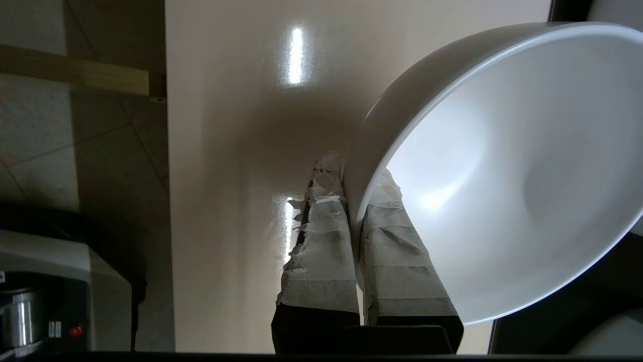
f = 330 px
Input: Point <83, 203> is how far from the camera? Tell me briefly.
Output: The camera sees point <83, 203> at a depth of 0.959 meters.
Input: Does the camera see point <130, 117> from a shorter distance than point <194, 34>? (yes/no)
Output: no
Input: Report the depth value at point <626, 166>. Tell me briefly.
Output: In camera coordinates, point <626, 166> has a depth of 0.143 meters.
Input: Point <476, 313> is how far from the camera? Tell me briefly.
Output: The range from the camera to point <476, 313> is 0.164 meters.
